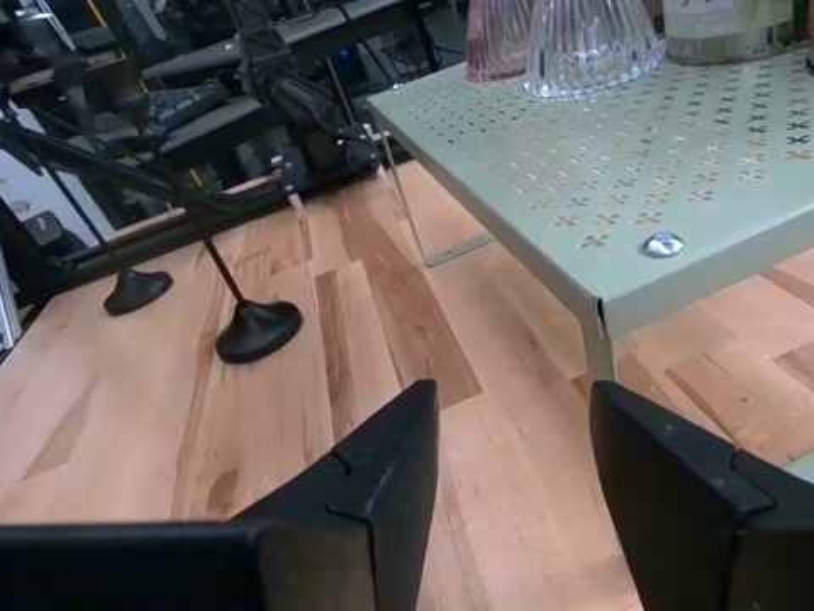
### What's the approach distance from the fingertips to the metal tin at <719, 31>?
Around 15.7cm to go.

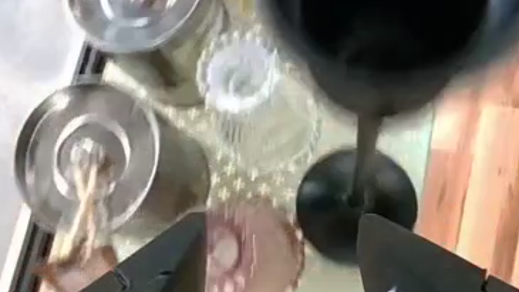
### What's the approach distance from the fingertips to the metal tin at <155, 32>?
Around 13.1cm to go.

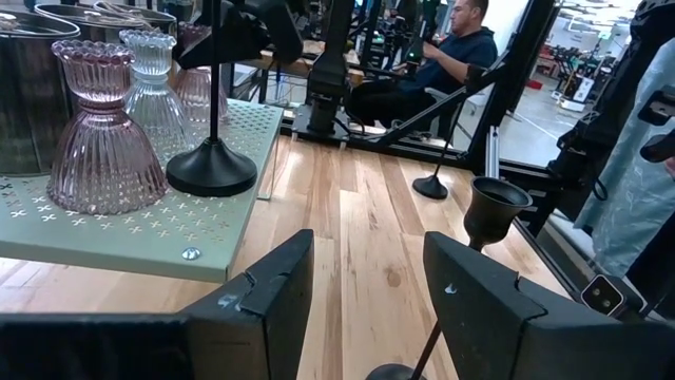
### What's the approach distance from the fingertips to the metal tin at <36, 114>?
Around 12.1cm to go.

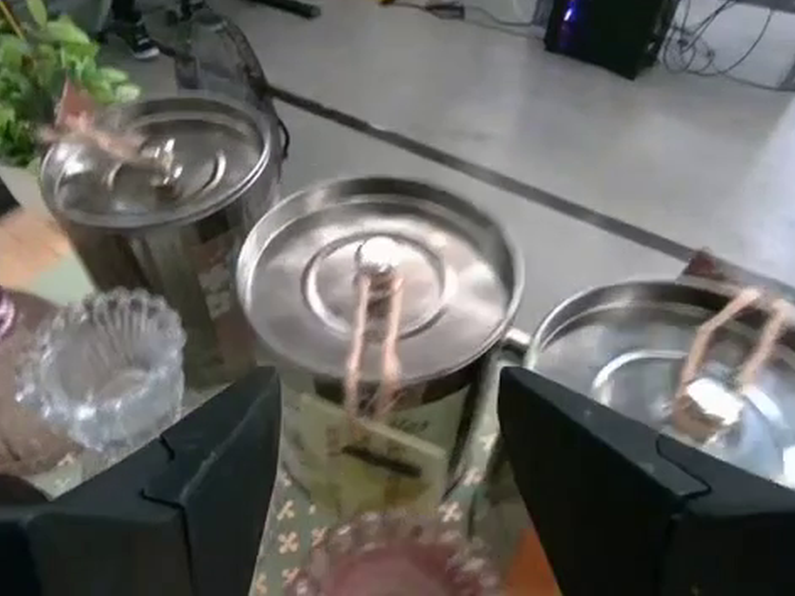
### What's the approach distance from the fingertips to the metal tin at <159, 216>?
Around 6.4cm to go.

